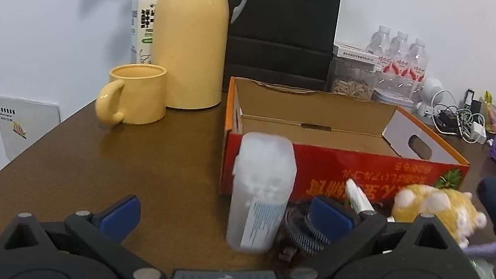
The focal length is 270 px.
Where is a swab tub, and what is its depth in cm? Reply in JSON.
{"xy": [260, 196], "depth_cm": 17.6}
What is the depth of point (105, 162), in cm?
30.4
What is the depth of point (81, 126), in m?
0.380
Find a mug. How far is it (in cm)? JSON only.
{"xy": [137, 96], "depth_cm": 38.5}
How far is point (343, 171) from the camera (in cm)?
24.9
